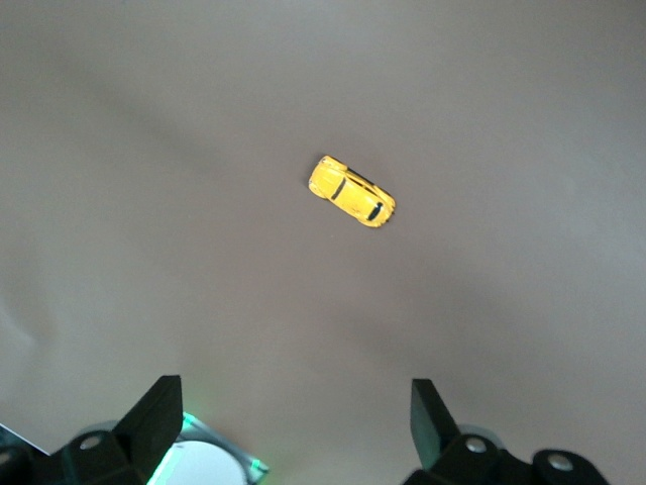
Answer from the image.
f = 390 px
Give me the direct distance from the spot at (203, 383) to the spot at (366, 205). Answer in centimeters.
38.6 cm.

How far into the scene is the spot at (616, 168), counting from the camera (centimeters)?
43.2 cm.

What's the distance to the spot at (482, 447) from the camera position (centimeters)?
10.2 cm.

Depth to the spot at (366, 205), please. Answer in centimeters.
45.0 cm.

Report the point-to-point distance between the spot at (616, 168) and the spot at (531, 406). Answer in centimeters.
32.8 cm.

